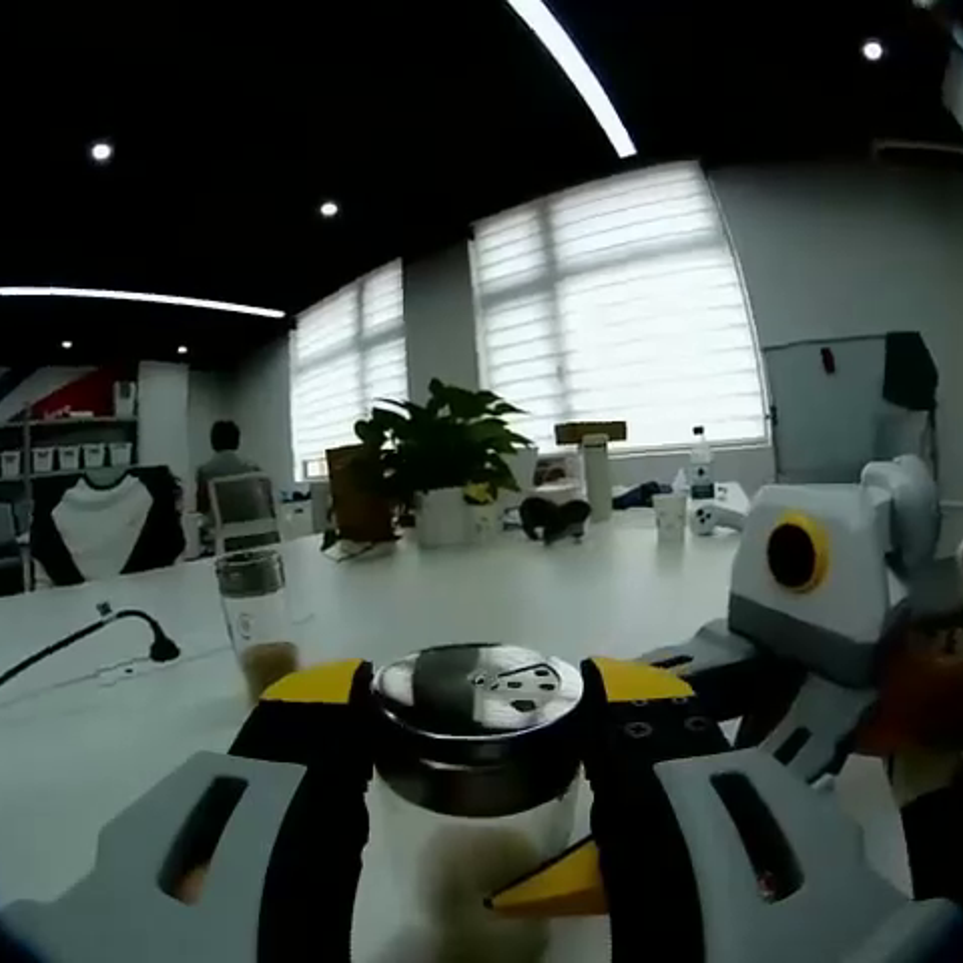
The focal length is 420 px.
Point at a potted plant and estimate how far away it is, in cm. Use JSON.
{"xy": [442, 446], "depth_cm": 88.0}
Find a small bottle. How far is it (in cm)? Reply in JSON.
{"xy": [701, 456], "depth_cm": 97.8}
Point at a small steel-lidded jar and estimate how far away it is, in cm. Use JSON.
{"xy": [478, 713], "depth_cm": 8.0}
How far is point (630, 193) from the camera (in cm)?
204.4
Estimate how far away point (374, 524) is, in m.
1.014
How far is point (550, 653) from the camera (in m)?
0.354
